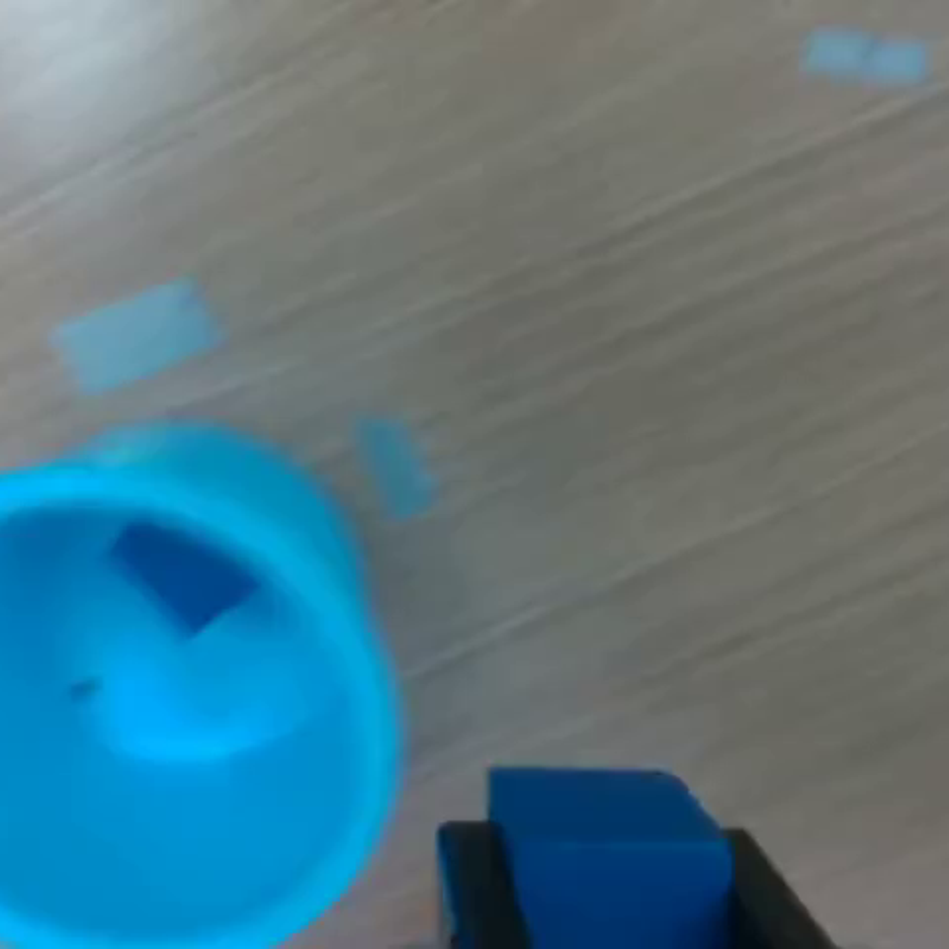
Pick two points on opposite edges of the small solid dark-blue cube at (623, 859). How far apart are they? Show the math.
Physical size ~ 2.5 cm
Endpoints: (509, 859), (728, 859)
Size in the image = 728 - 509 = 219 px
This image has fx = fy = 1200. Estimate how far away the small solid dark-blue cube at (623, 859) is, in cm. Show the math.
Depth = focal length * physical size / size in the image = 1200 * 2.5 / 219 = 13.7 cm
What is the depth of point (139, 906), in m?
0.234
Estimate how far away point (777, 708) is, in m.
0.280
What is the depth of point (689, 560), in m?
0.271
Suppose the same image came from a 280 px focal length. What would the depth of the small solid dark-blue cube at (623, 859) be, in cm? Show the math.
Depth = focal length * physical size / size in the image = 280 * 2.5 / 219 = 3.2 cm
